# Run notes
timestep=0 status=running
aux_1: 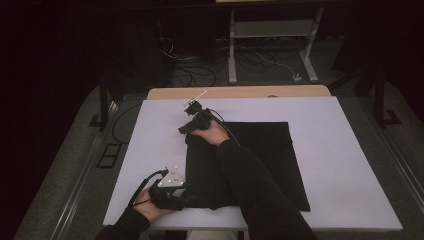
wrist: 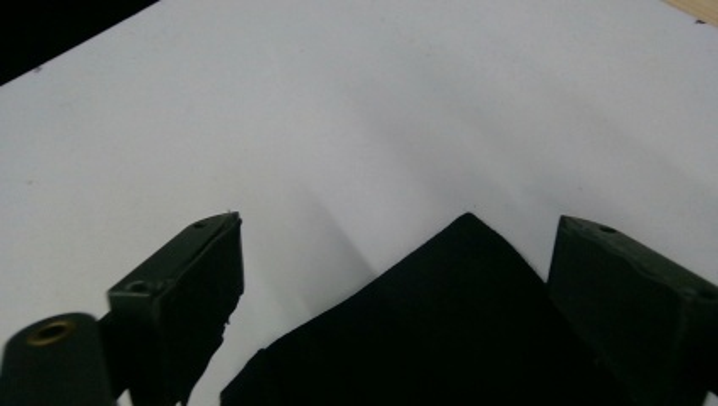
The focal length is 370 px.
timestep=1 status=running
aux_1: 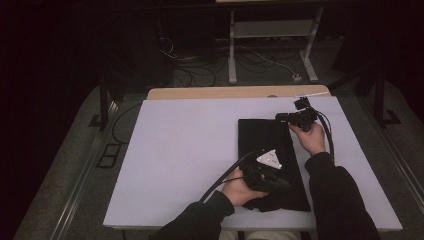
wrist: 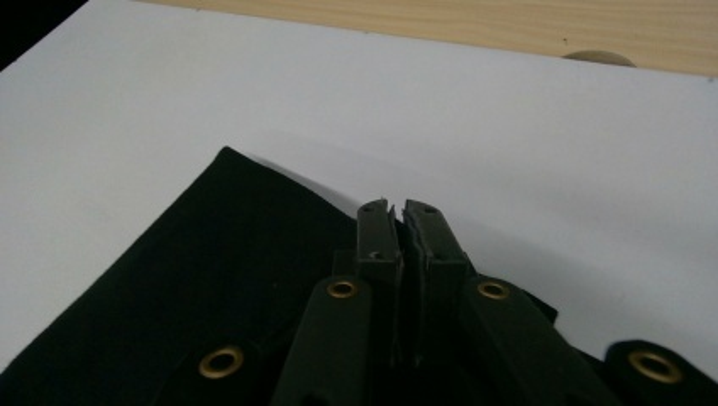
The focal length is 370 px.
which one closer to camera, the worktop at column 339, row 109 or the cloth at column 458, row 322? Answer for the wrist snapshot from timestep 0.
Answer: The cloth.
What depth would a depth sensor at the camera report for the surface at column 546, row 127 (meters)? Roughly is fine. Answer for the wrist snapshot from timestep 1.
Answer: About 0.18 meters.
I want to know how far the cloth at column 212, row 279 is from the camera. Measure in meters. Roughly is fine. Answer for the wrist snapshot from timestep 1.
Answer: About 0.18 meters.
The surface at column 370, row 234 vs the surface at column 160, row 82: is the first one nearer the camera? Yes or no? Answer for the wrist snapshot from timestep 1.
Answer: Yes.
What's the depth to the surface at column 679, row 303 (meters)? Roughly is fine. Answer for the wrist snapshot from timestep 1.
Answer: About 0.13 meters.
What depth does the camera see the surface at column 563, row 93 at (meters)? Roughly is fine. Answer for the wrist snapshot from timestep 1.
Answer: About 0.19 meters.
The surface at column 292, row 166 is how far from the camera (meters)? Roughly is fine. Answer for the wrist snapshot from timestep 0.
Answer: About 0.15 meters.
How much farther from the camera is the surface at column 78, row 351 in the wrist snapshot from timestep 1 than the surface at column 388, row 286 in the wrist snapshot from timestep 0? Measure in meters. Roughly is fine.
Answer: 0.05 meters.
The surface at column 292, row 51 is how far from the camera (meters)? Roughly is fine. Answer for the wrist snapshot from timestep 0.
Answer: About 0.18 meters.
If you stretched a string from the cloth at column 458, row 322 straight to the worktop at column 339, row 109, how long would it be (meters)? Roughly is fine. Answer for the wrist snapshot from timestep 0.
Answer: About 0.10 meters.
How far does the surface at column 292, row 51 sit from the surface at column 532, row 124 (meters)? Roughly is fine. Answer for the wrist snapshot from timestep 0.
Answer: About 0.11 meters.
